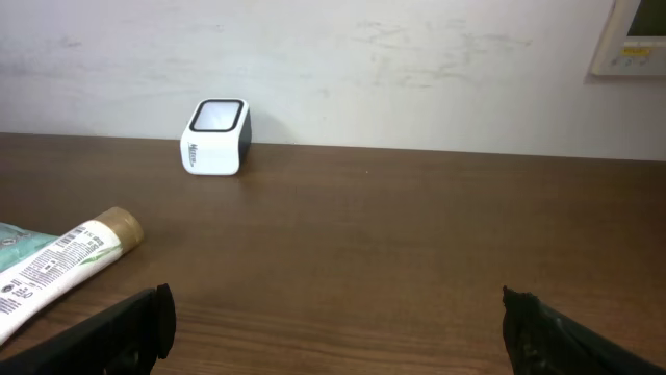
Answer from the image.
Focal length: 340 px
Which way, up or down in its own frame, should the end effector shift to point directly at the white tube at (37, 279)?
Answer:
You'd move down.
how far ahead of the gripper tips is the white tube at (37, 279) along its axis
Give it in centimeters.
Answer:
16 cm from the fingertips.
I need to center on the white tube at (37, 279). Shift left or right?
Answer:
Left, I think.
